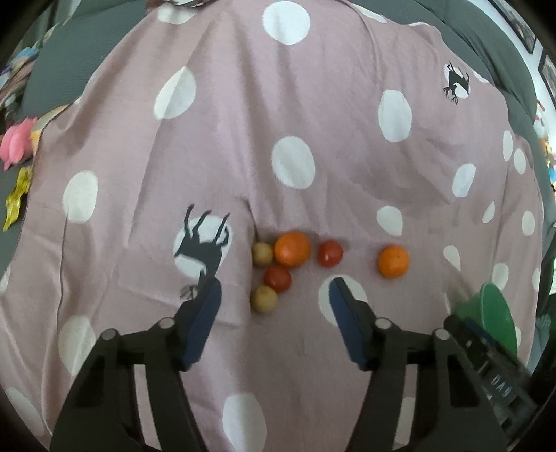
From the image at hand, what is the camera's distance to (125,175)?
20.1cm

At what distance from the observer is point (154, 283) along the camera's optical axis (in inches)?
7.36

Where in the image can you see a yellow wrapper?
(16, 198)

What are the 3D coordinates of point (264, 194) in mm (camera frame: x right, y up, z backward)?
(-15, 36, -231)

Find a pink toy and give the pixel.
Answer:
[16, 141]

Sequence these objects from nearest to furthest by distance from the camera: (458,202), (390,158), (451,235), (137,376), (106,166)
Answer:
(137,376), (106,166), (390,158), (458,202), (451,235)

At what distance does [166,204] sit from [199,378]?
18.4cm

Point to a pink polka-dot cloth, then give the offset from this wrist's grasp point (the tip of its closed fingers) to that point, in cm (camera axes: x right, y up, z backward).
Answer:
(243, 156), offset (-3.7, 11.0, -8.8)

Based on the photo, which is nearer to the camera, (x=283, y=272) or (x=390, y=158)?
(x=283, y=272)

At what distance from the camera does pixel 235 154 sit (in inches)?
8.76

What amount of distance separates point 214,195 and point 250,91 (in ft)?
0.432

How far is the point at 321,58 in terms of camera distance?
0.202 meters

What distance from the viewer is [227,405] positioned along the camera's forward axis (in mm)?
119

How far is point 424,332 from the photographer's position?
21.7 centimetres

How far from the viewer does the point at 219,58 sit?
19.0 centimetres

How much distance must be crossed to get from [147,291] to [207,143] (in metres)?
0.175

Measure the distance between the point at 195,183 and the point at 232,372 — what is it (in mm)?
196

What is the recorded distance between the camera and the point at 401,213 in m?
0.333

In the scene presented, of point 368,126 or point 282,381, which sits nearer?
point 282,381

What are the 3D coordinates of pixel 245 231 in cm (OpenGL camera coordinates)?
(-3.4, -0.4, -21.7)
